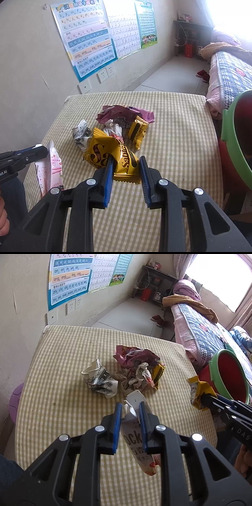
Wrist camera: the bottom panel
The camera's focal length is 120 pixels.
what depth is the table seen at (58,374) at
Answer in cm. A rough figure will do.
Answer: 25 centimetres
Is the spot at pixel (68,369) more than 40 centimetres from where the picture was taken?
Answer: Nope
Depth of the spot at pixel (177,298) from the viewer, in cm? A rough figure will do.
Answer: 109 centimetres
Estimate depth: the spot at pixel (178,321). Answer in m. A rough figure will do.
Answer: 0.75 metres
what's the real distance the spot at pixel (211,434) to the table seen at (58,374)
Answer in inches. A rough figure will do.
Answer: 18 inches
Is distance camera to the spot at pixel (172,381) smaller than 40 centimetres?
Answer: Yep
